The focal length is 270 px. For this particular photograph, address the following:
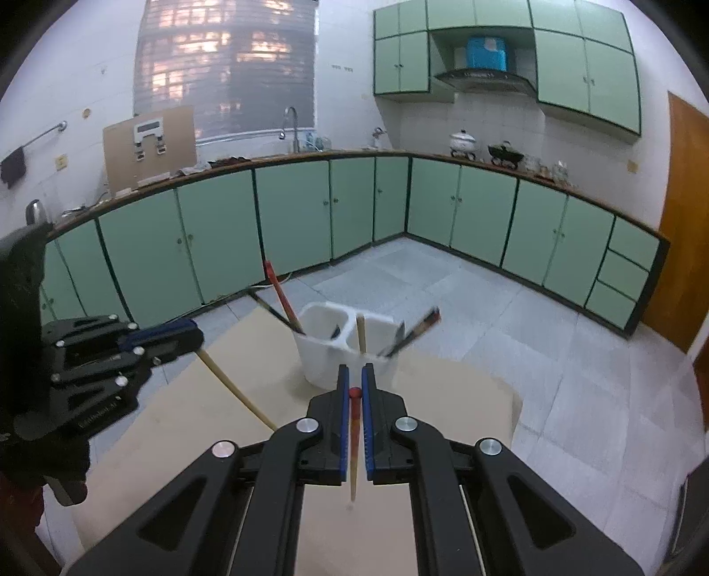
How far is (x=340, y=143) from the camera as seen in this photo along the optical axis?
212.6 cm

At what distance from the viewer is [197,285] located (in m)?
1.320

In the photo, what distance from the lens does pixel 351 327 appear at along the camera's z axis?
1.190ft

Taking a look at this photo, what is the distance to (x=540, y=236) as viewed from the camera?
4.941ft

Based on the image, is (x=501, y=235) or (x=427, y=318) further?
(x=501, y=235)

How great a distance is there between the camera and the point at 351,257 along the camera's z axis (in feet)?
6.722

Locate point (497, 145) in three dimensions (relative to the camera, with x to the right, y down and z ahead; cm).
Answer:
(109.2, -118.7, 161.3)

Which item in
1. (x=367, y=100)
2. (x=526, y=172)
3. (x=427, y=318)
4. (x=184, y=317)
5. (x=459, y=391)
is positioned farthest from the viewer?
(x=367, y=100)

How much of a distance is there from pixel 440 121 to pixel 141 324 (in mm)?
2950

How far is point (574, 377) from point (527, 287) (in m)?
0.886

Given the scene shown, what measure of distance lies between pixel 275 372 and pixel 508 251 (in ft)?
6.174

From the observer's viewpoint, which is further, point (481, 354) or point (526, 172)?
point (526, 172)

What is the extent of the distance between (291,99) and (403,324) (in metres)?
2.122

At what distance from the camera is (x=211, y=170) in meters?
1.110

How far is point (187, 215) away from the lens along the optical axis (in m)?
1.120

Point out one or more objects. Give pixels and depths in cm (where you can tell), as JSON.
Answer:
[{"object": "white two-compartment utensil holder", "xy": [330, 355], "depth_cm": 35.9}, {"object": "red-topped chopstick", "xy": [355, 439]}, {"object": "tan table", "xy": [177, 421], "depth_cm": 34.5}]

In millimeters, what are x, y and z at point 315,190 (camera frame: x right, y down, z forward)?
(-239, -685, 1564)

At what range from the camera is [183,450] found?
0.304 meters
